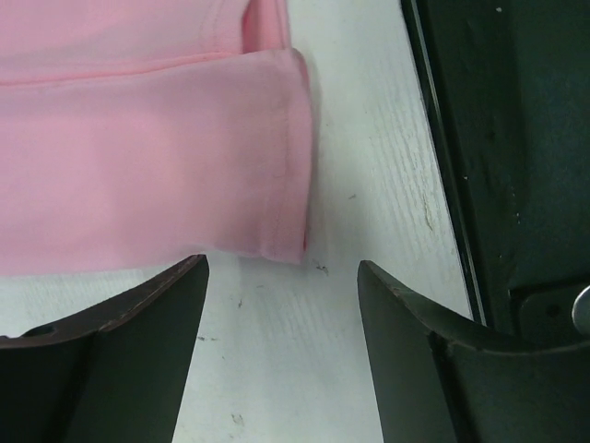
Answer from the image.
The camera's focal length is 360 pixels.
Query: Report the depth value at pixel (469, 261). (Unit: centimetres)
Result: 17.3 centimeters
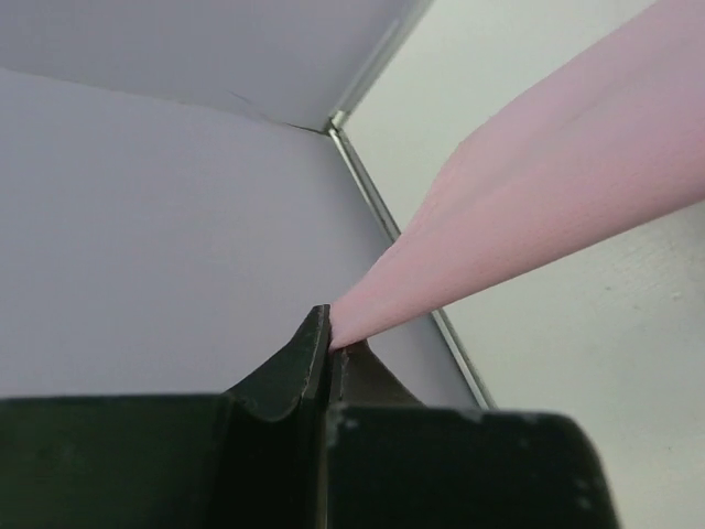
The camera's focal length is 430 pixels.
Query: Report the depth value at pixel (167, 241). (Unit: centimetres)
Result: 45.6 centimeters
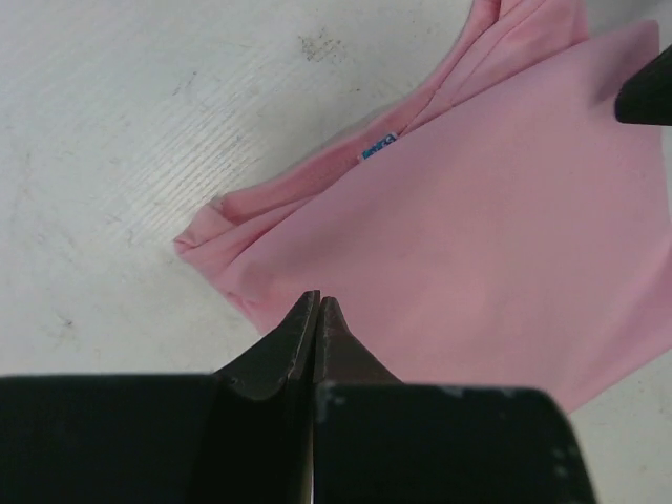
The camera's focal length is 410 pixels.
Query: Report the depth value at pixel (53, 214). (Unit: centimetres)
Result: 20.4 centimeters
